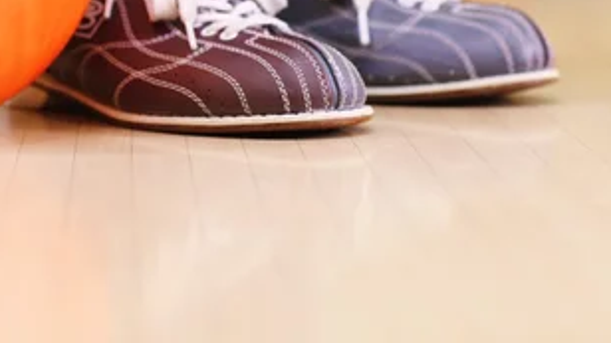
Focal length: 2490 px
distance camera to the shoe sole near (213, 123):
4.3 feet
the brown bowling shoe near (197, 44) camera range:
4.4 feet
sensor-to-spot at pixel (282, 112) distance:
4.3 feet
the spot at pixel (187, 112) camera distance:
4.3 feet
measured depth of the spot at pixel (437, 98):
4.6 feet
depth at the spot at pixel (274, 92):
4.3 feet
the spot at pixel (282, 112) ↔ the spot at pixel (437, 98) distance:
0.5 feet
